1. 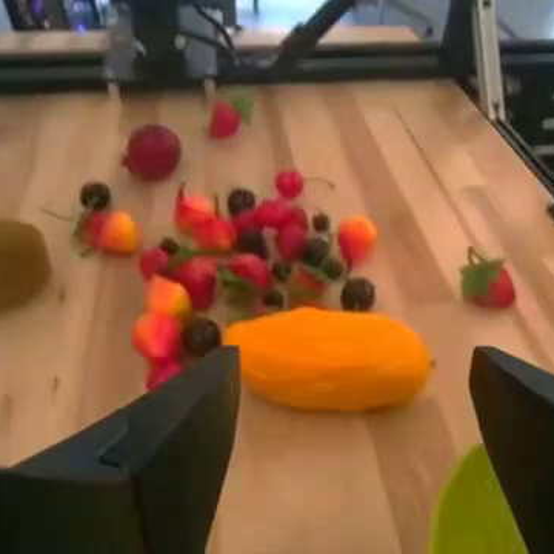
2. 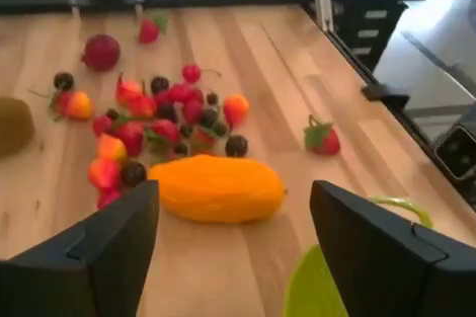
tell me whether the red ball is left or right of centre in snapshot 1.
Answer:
Left.
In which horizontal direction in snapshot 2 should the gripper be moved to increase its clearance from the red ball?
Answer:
Right.
